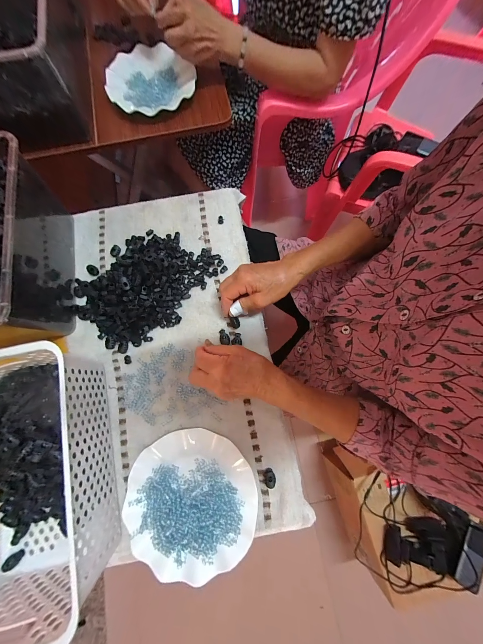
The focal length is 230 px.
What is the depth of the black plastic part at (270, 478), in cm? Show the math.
Endpoints: (268, 467), (271, 489)
Real size ≈ 3.3 cm
Size in the image = √((271 − 268)² + (489 − 467)²) = 22 px
Distance from the camera = focal length × real size / size in the image = 230 × 3.3 / 22 = 34.5 cm
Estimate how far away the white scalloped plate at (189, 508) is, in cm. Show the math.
Endpoints: (189, 428), (190, 586)
Real size ≈ 22.6 cm
Size in the image = √((190 − 189)² + (586 − 428)²) = 158 px
Distance from the camera = focal length × real size / size in the image = 230 × 22.6 / 158 = 32.9 cm
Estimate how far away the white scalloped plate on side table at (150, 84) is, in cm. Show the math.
Endpoints: (105, 79), (196, 79)
Real size ≈ 19.2 cm
Size in the image = 196 − 105 = 91 px
Distance from the camera = focal length × real size / size in the image = 230 × 19.2 / 91 = 48.5 cm
